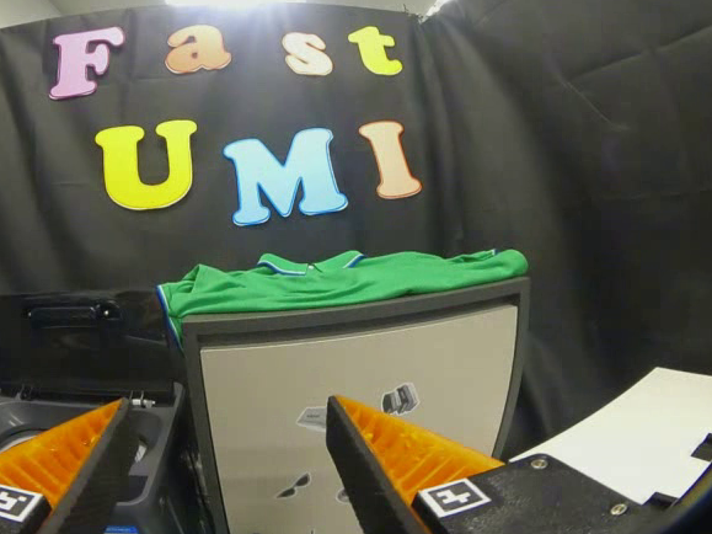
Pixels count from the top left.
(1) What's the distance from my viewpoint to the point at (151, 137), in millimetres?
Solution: 1066 mm
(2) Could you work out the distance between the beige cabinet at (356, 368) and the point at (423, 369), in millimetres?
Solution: 78 mm
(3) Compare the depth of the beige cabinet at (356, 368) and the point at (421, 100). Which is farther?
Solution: The point at (421, 100)
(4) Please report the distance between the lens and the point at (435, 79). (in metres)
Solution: 1.317 m
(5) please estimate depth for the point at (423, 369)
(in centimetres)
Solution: 43.2 cm
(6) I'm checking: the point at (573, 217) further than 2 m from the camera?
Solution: No
